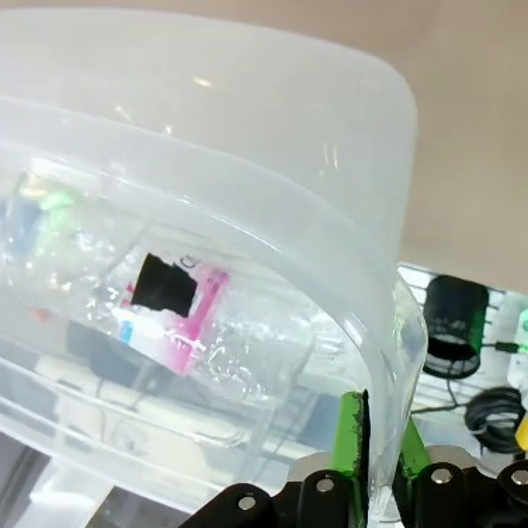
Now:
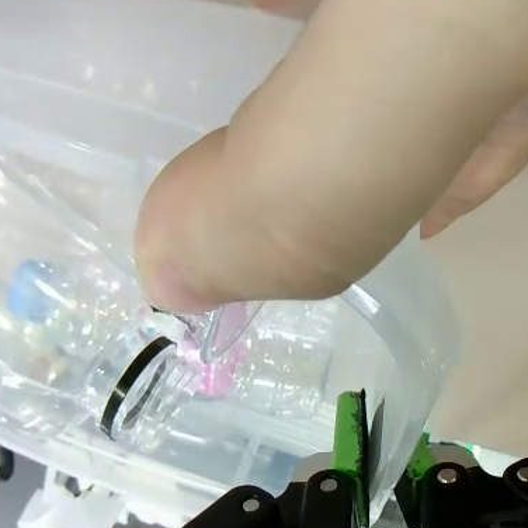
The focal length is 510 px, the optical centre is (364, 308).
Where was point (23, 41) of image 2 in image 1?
out of view
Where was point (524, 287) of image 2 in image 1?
out of view
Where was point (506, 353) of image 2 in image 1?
out of view
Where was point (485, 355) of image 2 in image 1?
out of view
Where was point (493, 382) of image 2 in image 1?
out of view
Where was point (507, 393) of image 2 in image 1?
out of view
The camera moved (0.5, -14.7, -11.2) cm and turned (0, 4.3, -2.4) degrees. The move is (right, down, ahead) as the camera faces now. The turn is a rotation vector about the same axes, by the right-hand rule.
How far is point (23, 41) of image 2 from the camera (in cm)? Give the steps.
Same point in image 1: out of view, so can't triangulate
Estimated depth: about 25.6 cm
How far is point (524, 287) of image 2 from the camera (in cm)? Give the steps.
Same point in image 1: out of view, so can't triangulate
Estimated depth: about 34.5 cm
